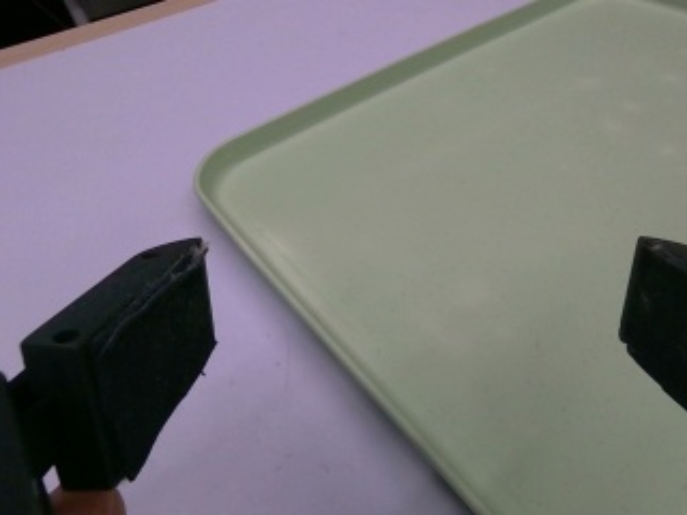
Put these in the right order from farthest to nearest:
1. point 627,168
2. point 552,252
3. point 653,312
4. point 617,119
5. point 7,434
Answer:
point 617,119
point 627,168
point 552,252
point 653,312
point 7,434

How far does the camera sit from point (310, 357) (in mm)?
176

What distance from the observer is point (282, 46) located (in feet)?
1.149

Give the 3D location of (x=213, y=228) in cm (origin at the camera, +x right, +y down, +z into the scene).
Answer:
(-6.1, -1.4, 22.8)

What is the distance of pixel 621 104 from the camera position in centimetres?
25.9

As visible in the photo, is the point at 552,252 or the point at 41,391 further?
the point at 552,252

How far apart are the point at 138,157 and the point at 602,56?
0.982ft

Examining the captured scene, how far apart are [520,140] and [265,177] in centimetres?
13.8

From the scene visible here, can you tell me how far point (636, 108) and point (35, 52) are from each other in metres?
0.426

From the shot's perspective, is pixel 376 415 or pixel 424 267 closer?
pixel 376 415

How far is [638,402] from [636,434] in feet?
0.038

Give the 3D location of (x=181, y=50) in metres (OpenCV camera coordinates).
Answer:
(-0.120, -0.155, 0.359)

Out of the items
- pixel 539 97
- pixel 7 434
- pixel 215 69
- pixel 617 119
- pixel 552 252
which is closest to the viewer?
pixel 7 434

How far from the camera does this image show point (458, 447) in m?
0.146

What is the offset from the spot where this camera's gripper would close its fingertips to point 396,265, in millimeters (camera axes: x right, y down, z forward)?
(3, 1, 88)

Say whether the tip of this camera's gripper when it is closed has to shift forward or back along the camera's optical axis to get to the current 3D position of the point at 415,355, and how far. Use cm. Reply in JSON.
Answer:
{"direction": "forward", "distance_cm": 5.9}

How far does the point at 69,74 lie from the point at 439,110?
0.264 m

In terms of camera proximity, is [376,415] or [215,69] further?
[215,69]

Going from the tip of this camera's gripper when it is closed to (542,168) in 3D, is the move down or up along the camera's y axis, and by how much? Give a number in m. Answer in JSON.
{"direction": "up", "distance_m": 0.047}

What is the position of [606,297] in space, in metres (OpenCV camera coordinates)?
(0.105, 0.016, 0.176)

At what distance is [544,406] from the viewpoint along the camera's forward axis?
0.497 ft

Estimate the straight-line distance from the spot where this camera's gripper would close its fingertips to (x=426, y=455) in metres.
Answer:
0.067

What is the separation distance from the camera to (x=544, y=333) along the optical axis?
16.9 cm

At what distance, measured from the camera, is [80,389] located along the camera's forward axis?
6.5 cm

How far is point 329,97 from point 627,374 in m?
0.209

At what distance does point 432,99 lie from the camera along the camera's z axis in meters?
0.279

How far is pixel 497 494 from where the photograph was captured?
5.36 inches
